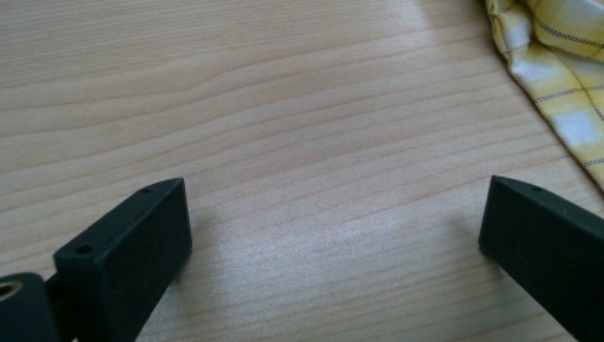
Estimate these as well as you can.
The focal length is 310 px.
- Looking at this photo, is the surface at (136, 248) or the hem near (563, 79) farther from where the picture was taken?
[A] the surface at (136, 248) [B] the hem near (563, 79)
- B
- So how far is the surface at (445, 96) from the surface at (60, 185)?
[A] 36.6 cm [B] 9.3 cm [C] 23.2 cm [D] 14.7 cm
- D
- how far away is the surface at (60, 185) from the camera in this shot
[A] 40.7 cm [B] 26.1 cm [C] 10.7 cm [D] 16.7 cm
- C
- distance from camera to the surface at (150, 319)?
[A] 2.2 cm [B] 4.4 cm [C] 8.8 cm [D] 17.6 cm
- C
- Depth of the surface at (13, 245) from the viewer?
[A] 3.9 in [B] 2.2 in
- A
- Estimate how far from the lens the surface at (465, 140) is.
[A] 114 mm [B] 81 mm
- A
